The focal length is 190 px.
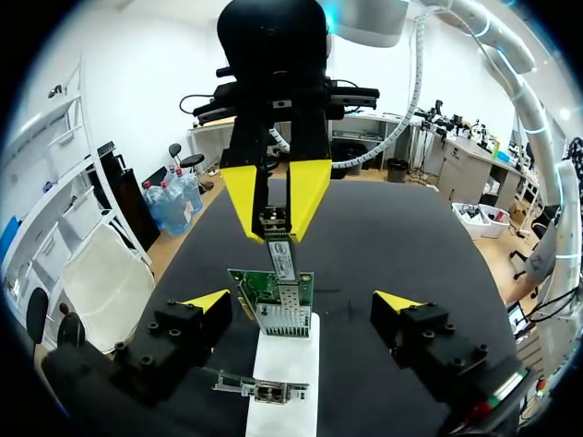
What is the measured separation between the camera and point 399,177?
80.30 inches

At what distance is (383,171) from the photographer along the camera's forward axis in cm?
239.9

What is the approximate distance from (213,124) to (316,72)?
105.27 inches

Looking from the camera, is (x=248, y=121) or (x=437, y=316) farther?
(x=248, y=121)

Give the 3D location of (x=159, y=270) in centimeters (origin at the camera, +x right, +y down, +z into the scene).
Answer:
(-108.2, 41.3, 127.1)

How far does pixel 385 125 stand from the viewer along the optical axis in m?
2.071

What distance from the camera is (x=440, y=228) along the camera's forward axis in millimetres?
366

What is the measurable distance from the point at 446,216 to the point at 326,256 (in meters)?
0.371

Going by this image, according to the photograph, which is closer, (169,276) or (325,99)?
(325,99)

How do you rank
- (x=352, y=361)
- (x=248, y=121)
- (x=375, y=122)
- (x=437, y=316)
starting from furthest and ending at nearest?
(x=375, y=122) > (x=352, y=361) > (x=248, y=121) > (x=437, y=316)

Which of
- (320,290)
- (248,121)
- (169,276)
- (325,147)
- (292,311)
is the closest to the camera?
(325,147)

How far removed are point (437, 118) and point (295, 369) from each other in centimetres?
216.9

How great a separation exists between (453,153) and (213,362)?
2134 mm

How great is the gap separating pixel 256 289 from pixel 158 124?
2458 millimetres

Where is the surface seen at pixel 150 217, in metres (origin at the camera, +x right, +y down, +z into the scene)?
(-1.334, -0.021, 1.488)

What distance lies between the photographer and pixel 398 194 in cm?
49.0

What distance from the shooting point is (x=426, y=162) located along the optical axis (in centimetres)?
185.4

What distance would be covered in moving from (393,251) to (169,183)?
181.4 cm

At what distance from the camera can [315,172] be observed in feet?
0.296

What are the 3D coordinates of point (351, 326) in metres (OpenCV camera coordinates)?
(0.082, 0.149, 0.228)

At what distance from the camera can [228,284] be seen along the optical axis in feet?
0.983

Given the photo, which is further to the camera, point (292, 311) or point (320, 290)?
point (320, 290)

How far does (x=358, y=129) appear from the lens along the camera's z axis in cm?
236.5
